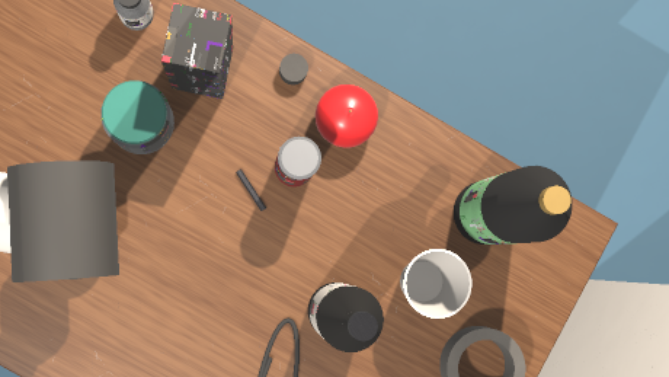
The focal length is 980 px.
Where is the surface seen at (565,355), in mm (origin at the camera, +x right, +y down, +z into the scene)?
(447, 324, 1891)

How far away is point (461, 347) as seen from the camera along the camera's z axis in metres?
1.280

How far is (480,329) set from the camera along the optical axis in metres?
1.284

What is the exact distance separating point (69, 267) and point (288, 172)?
57.4cm

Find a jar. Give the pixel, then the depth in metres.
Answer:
(137, 117), 1.210 metres

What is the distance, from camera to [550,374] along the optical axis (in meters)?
1.910

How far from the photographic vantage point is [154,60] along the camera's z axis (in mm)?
1316

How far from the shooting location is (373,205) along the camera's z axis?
4.364 ft

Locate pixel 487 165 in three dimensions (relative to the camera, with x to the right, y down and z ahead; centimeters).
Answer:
(21.2, -3.2, 134.9)

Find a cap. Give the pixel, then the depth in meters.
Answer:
[293,69], 1.306 meters

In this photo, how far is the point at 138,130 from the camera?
1.209 meters

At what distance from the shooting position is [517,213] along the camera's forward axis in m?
1.085

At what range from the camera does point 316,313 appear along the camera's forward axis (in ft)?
3.819

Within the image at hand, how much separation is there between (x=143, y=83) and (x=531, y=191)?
1.621 feet

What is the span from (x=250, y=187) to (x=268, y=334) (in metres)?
0.198
